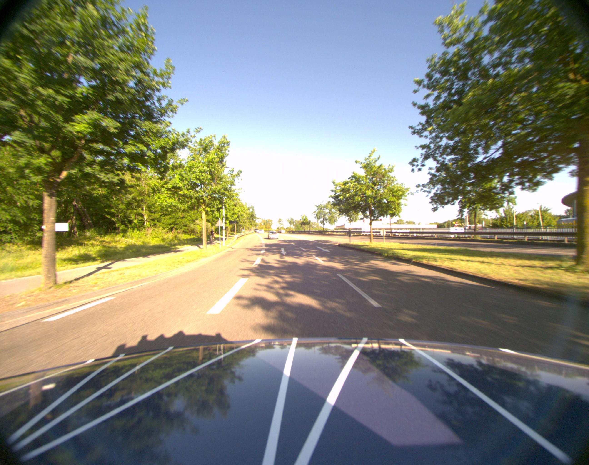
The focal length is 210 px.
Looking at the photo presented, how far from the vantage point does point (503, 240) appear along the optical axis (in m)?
15.9

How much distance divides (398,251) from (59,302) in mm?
14160

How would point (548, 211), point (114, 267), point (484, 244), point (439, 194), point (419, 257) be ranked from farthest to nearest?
1. point (548, 211)
2. point (484, 244)
3. point (114, 267)
4. point (419, 257)
5. point (439, 194)

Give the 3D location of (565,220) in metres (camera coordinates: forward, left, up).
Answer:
(22.81, -29.72, 1.59)

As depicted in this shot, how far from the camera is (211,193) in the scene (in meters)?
14.7

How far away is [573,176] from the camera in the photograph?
19.9 feet

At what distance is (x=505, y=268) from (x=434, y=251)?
570cm

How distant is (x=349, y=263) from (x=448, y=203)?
4.62 m

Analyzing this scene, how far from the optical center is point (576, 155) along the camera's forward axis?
5.55 m

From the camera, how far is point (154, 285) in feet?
24.1

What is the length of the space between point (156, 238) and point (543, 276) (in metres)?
29.4

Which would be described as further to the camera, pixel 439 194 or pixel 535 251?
pixel 535 251

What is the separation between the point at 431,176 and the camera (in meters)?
9.47

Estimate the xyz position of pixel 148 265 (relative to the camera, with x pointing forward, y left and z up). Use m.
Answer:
(10.32, 7.34, -1.55)

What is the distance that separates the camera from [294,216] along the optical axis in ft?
258

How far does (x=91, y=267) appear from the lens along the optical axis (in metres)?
10.1

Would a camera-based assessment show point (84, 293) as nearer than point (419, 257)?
Yes

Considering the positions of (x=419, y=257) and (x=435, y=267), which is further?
(x=419, y=257)

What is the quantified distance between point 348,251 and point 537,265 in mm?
8700

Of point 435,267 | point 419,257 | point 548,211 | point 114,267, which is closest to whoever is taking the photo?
point 435,267

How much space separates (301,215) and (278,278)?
58.6 meters

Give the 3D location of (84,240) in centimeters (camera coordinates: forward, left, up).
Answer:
(1696, 1733, -48)

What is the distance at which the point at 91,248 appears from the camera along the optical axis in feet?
53.2
